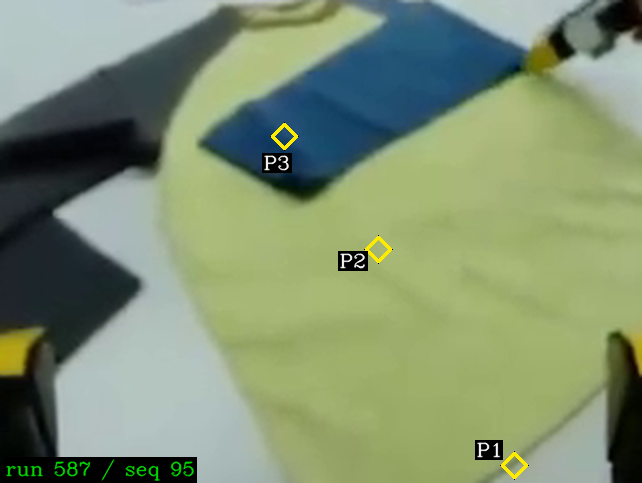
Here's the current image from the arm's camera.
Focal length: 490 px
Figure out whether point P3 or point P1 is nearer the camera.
point P1
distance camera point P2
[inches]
10.4
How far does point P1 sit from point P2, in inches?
5.3
